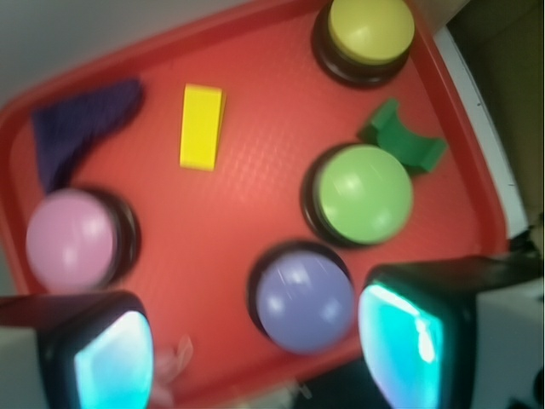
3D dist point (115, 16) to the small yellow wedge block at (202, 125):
6 inches
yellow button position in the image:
(370, 29)
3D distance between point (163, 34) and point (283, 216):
7 inches
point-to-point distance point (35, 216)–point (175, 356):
6 inches
